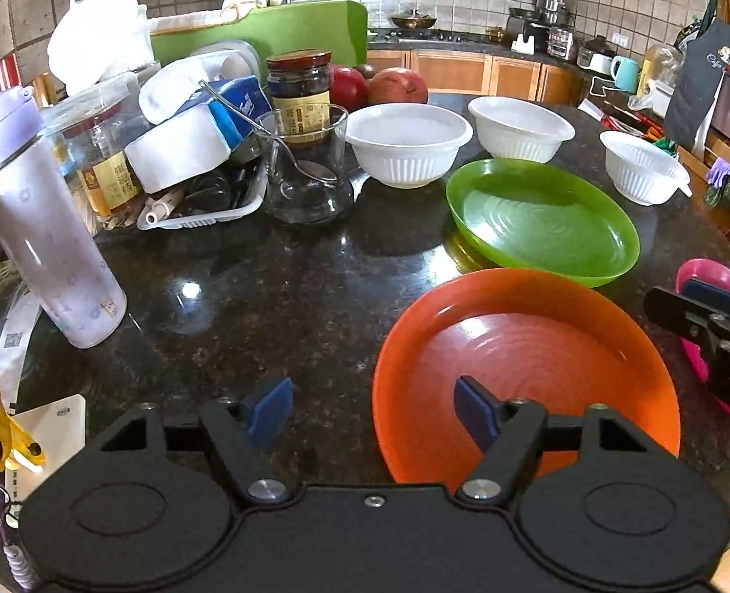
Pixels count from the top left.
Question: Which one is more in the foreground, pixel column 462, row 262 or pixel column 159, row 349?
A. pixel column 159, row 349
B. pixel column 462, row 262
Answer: A. pixel column 159, row 349

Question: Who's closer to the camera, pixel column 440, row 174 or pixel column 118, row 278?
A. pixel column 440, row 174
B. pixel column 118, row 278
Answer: B. pixel column 118, row 278

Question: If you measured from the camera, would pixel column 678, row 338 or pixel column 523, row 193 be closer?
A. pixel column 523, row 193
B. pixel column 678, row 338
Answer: B. pixel column 678, row 338

